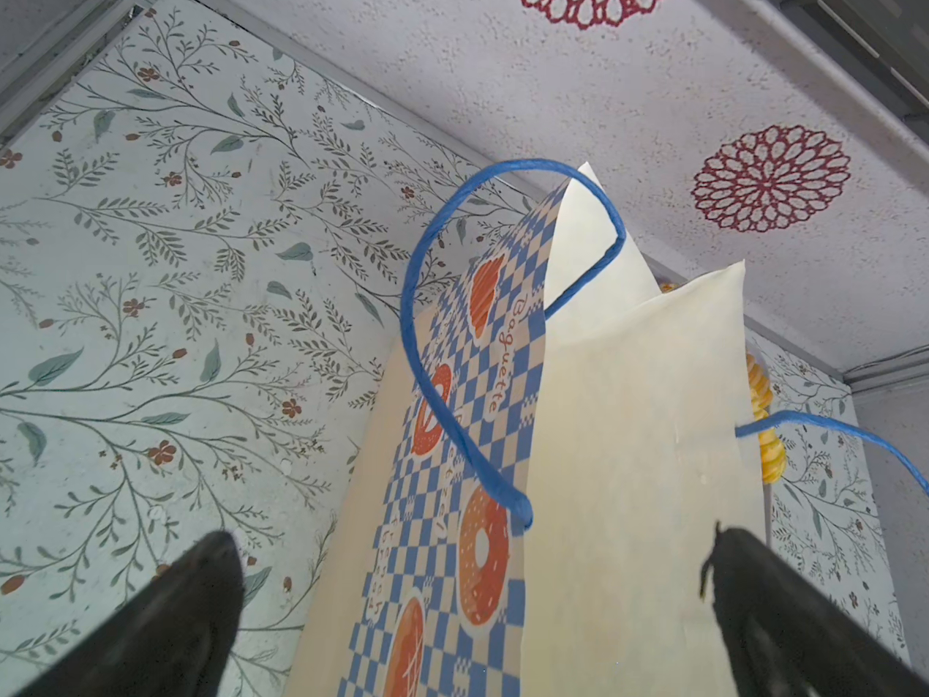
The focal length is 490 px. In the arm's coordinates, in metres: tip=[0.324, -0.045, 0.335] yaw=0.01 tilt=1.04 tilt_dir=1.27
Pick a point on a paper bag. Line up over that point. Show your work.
Paper bag: at (468, 619)
Going straight down, the gripper lands at: (259, 565)
Error right in the picture ~ 0.046 m
Error up in the picture ~ -0.017 m
Picture right, in the arm's axes = (cos(yaw), sin(yaw)) = (cos(0.01), sin(0.01)) = (1.000, 0.010)
Picture up, in the arm's axes = (-sin(yaw), cos(yaw)) = (-0.010, 1.000)
Move = error right * picture right + error up * picture up = 0.046 * (1.000, 0.010) + (-0.017) * (-0.010, 1.000) = (0.046, -0.017) m
Target = tip + move = (0.324, -0.045) + (0.046, -0.017) = (0.370, -0.062) m
Distance to move = sqrt(0.046**2 + (-0.017)**2) = 0.049 m
Lined up to begin with (within 0.02 m)? 0.049 >= 0.02, so no
